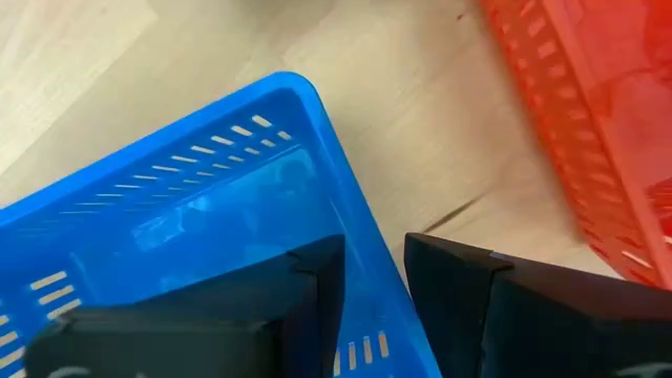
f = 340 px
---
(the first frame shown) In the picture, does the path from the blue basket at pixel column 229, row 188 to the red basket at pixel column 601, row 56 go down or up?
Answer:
up
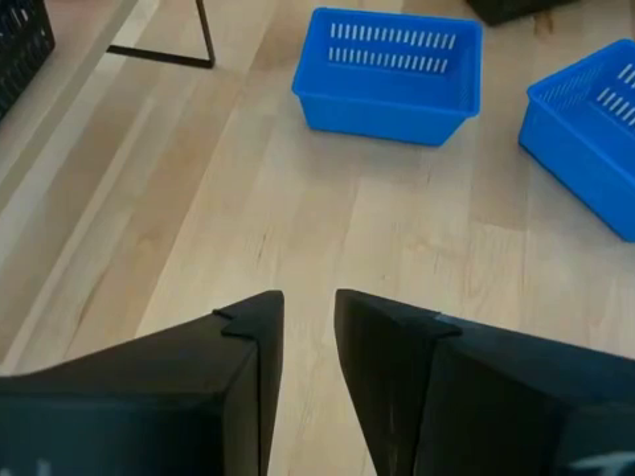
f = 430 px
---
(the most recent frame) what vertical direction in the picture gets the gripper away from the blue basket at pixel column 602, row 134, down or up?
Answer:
down
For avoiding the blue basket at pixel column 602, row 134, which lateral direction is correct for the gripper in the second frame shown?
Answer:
left
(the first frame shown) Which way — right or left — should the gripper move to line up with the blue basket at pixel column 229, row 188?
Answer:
left
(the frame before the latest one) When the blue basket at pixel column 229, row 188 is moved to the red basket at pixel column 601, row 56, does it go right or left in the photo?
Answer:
right
